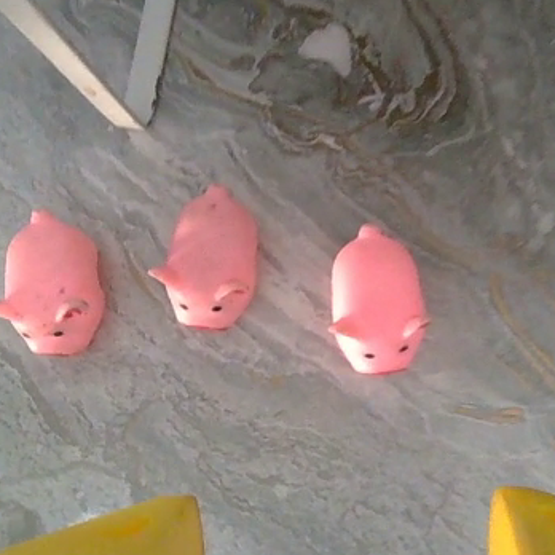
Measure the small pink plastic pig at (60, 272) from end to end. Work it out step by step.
Physical size ≈ 4.2 cm
Edge pixels: (25, 342), (81, 231)
Size in pixels = √((81 − 25)² + (342 − 231)²) = 124 px
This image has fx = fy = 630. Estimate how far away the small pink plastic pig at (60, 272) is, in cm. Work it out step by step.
Distance = focal length × physical size / size in pixels = 630 × 4.2 / 124 = 21.3 cm
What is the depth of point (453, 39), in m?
0.24
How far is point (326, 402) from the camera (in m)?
0.22
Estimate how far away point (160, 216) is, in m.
0.23
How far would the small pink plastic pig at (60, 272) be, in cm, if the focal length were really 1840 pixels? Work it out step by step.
Distance = focal length × physical size / size in pixels = 1840 × 4.2 / 124 = 62.3 cm
